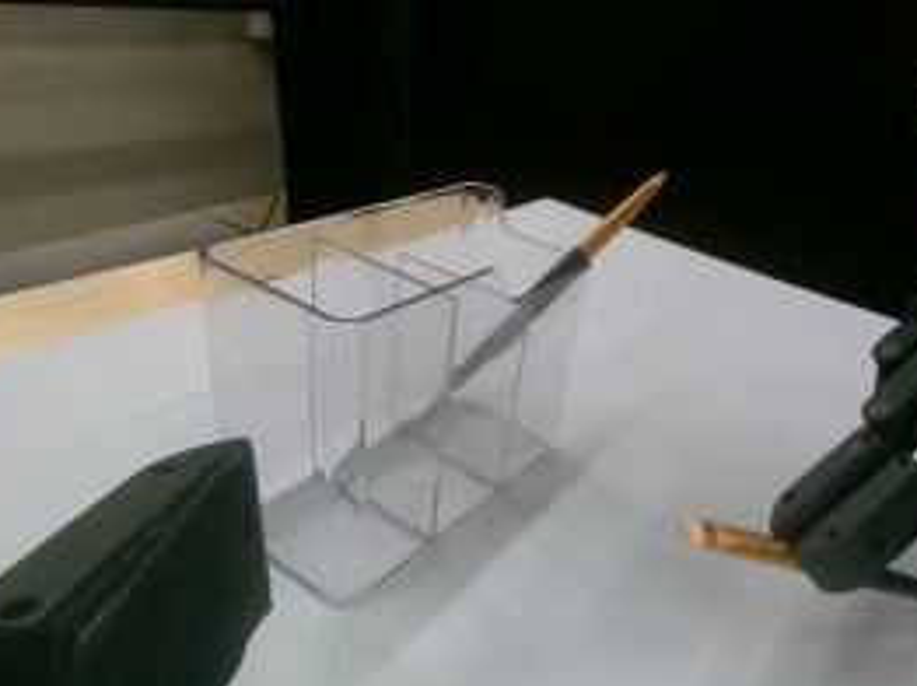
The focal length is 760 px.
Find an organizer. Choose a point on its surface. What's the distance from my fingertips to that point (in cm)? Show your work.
Where the fingertips would meet: pixel (600, 471), depth: about 11.4 cm
Organizer: pixel (390, 341), depth: about 20.0 cm
Ahead = object depth - fingertip depth = 20.0 - 11.4 = 8.6 cm
Right of the fingertips: about -4.8 cm
Down from the fingertips: about -2.8 cm
Total distance = sqrt(ahead^2 + right^2 + down^2) = sqrt(8.6^2 + (-4.8)^2 + (-2.8)^2) = 10.2 cm
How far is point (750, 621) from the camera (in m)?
0.261
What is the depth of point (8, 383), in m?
0.313
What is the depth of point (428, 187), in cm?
150.7
